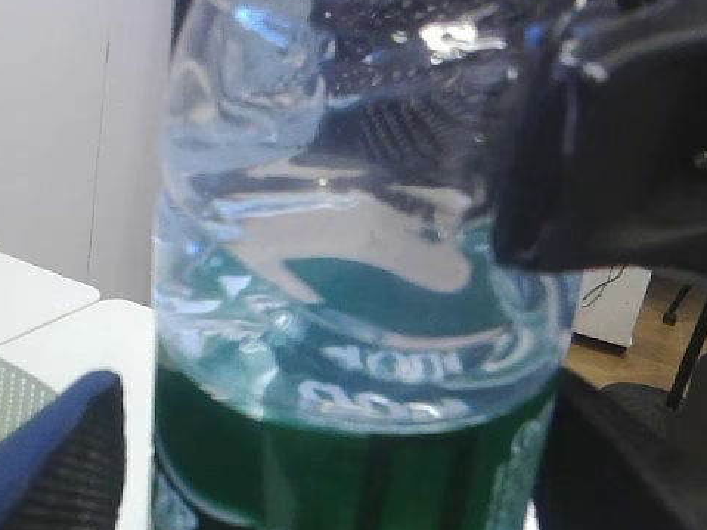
the 3d offset from hand to the bottle in hand frame
Roughly is fine.
Right 0 centimeters, up 2 centimeters and back 3 centimeters.
